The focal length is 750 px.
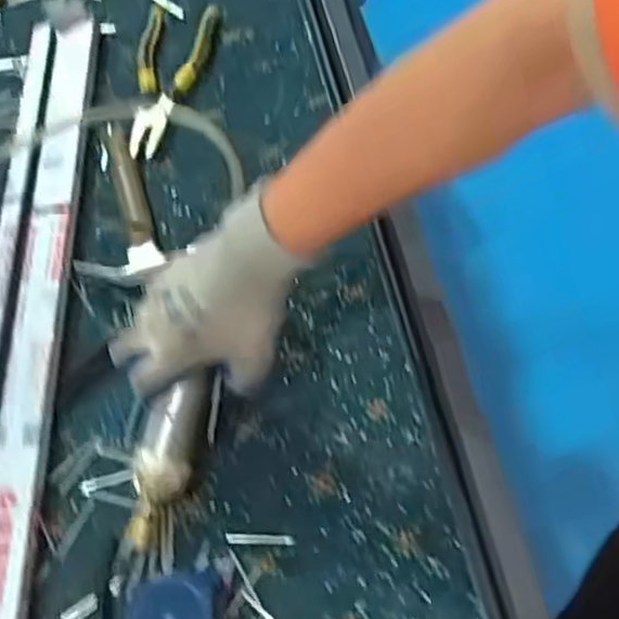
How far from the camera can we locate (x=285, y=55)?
2.691 feet

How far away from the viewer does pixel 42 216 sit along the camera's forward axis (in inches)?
27.11

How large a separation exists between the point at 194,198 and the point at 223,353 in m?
0.24

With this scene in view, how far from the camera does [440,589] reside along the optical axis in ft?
1.77

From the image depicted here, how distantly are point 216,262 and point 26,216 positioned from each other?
0.26 metres

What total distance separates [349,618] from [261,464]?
0.14 meters

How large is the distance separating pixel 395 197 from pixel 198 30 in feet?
1.49

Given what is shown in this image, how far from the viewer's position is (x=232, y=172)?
0.65 meters

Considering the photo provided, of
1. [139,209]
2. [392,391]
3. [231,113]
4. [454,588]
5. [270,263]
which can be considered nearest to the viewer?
[270,263]

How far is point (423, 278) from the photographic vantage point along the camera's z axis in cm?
51.5

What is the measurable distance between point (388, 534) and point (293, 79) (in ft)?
1.57

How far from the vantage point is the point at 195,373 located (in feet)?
1.77

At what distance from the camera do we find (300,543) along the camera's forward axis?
55.8cm

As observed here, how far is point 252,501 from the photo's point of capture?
1.891ft

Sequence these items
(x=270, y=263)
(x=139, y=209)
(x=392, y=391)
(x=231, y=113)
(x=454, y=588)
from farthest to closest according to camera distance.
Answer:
(x=231, y=113) → (x=139, y=209) → (x=392, y=391) → (x=454, y=588) → (x=270, y=263)

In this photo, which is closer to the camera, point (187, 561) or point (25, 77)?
point (187, 561)

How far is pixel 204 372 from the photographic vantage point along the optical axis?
0.54m

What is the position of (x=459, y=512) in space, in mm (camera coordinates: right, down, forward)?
(118, 159, 571)

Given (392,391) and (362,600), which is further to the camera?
(392,391)

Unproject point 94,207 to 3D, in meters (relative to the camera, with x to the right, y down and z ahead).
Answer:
(-0.200, -0.092, 0.723)

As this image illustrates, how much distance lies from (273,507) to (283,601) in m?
0.07

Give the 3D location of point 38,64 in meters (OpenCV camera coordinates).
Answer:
(-0.273, -0.243, 0.800)

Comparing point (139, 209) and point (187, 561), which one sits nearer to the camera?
point (187, 561)
